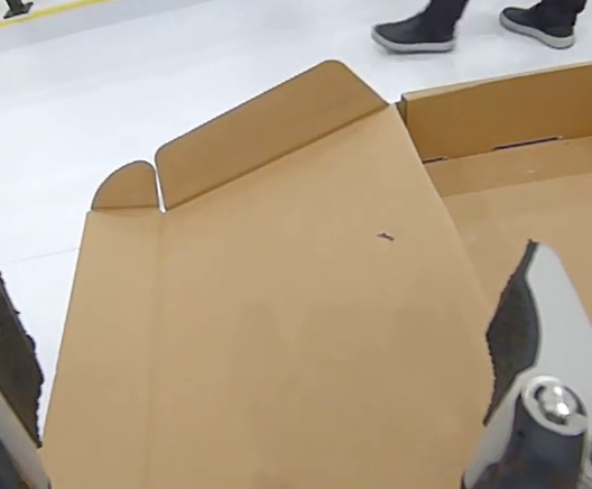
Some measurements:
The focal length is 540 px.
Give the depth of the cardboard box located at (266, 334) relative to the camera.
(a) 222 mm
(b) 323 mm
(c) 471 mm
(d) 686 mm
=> b
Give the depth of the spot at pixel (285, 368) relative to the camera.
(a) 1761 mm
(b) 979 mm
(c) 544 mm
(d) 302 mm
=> d
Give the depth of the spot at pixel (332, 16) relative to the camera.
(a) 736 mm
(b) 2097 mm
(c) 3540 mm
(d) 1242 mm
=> b
